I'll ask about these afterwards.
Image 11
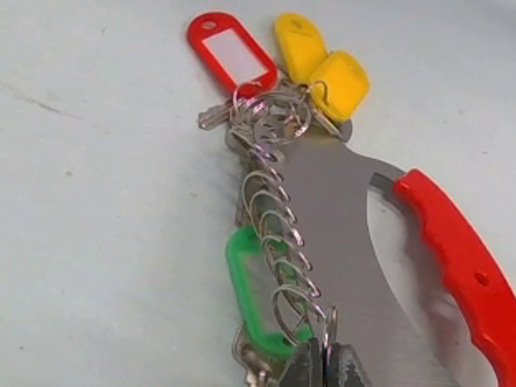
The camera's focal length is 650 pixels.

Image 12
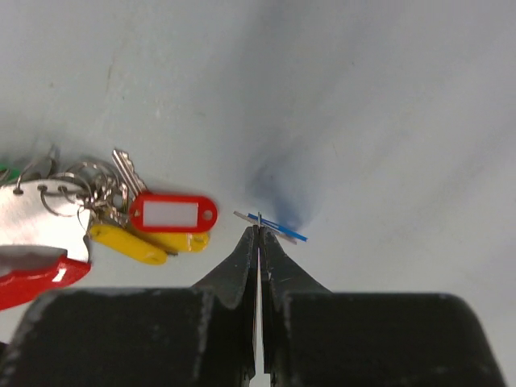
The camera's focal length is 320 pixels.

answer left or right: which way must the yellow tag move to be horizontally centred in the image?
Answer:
right
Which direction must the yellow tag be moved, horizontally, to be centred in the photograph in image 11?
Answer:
left
